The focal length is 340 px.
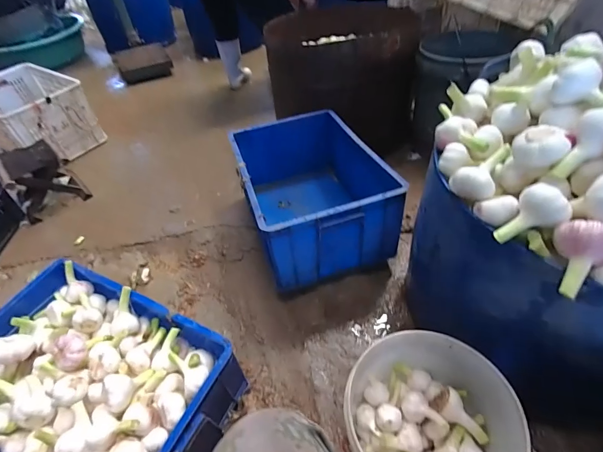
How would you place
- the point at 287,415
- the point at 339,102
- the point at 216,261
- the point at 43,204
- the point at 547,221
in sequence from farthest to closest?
1. the point at 43,204
2. the point at 339,102
3. the point at 216,261
4. the point at 547,221
5. the point at 287,415

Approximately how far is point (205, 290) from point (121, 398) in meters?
0.440

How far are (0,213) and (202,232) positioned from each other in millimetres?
749

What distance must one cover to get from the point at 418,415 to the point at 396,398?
42mm

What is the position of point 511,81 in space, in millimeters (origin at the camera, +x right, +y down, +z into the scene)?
(366, -253, 615)

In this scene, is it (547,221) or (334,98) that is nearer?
(547,221)

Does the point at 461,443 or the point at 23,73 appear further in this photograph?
the point at 23,73

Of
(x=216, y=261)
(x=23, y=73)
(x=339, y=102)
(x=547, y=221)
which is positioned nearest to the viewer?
(x=547, y=221)

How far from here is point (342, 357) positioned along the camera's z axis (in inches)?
31.86

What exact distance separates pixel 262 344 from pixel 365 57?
0.915 metres

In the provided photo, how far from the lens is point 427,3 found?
146.1 centimetres

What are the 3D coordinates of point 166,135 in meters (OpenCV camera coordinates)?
(-0.591, -0.394, 1.466)

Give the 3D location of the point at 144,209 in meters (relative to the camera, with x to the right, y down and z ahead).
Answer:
(-0.584, -0.061, 1.244)

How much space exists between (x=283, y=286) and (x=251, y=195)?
0.794ft

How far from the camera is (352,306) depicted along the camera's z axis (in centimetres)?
88.5

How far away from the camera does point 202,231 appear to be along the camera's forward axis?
1.114 metres

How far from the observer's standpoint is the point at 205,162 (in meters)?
1.347

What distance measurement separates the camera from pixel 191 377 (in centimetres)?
60.2

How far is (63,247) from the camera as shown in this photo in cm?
113.1

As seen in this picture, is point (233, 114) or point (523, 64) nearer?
point (523, 64)

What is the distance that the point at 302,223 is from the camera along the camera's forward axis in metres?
0.743

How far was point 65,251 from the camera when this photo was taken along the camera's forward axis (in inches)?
44.09

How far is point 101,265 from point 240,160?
22.76 inches
